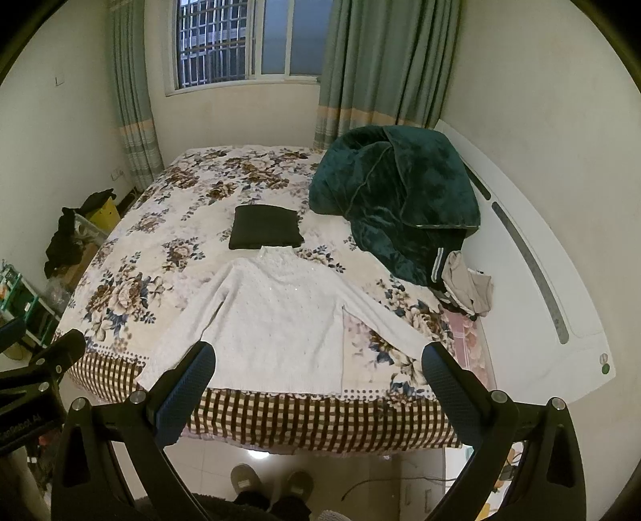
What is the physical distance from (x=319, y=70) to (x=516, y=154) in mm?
1551

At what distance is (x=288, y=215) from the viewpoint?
1141 millimetres

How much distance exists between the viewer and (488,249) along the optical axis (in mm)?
946

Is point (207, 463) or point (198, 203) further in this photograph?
point (198, 203)

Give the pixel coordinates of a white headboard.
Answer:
[533,257]

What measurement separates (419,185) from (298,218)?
1.963 ft

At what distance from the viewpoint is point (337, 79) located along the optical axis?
1.36m

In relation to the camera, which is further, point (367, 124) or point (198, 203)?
point (367, 124)

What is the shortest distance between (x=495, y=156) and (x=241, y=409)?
1.51 metres

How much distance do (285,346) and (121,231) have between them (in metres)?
1.11

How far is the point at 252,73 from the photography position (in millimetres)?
1500

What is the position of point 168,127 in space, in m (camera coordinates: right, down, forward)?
(-1.425, -1.357, 1.719)

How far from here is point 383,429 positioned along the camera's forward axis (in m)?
0.60

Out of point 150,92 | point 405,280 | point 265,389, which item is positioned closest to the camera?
point 265,389

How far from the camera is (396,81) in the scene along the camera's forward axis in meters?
1.33

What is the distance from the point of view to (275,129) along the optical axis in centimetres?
178.3

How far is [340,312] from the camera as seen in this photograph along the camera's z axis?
0.86 meters

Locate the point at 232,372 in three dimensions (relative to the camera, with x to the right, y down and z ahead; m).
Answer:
(-0.260, 0.304, 0.665)
